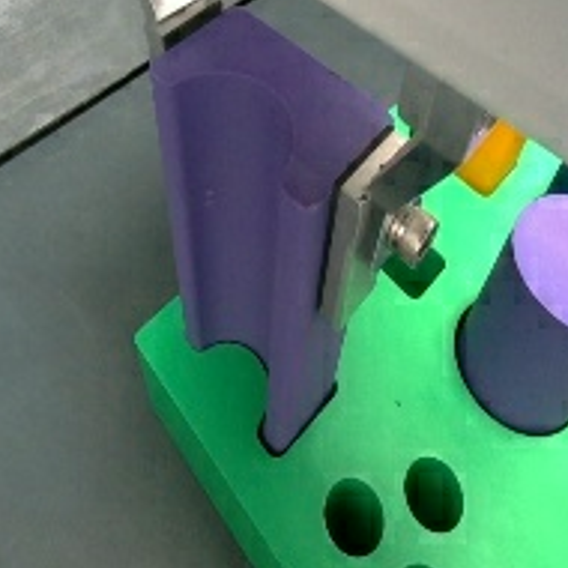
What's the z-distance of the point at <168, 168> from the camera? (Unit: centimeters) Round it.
16 cm.

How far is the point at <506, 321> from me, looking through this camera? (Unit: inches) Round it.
7 in.

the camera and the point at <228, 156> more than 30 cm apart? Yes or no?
No.

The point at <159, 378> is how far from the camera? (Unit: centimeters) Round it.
21 cm.

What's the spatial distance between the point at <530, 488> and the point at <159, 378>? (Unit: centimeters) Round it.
16 cm.

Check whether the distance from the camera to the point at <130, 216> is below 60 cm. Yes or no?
Yes.

